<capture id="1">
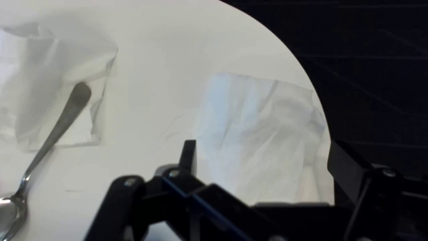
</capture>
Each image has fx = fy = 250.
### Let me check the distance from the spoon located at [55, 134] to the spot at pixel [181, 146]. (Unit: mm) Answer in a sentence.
The 3D distance between the spoon located at [55, 134] and the spot at pixel [181, 146] comes to 118 millimeters.

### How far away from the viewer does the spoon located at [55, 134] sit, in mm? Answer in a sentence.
The distance from the camera to the spoon located at [55, 134] is 223 millimeters.

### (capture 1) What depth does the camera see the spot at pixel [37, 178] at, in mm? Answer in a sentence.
From the lens, the spot at pixel [37, 178] is about 225 millimeters away.

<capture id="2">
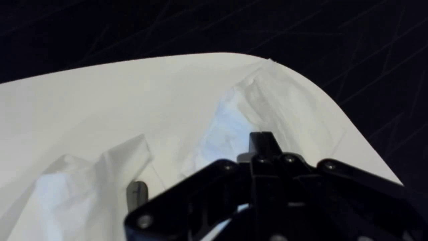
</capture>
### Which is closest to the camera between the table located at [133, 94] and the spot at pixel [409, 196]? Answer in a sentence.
Comparing the table located at [133, 94] with the spot at pixel [409, 196], the nearer to the camera is the spot at pixel [409, 196].

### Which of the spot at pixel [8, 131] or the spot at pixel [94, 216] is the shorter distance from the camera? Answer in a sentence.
In this photo, of the spot at pixel [8, 131] and the spot at pixel [94, 216], the one closer to the camera is the spot at pixel [94, 216].

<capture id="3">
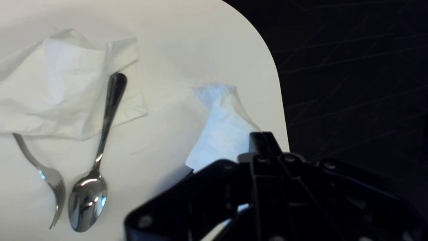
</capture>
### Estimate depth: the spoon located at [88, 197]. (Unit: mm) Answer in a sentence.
Looking through the camera, the spoon located at [88, 197] is about 270 millimeters away.

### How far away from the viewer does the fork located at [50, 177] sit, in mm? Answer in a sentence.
The fork located at [50, 177] has a depth from the camera of 263 millimeters.

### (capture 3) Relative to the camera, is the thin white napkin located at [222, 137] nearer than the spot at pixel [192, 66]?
Yes.

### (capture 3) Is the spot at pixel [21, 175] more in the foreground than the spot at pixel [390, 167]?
Yes.

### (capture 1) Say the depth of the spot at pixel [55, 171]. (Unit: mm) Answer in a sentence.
The spot at pixel [55, 171] appears at a camera distance of 223 millimeters.

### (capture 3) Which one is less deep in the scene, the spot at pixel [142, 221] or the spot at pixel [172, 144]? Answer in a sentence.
Between the spot at pixel [142, 221] and the spot at pixel [172, 144], the lens is nearest to the spot at pixel [142, 221].

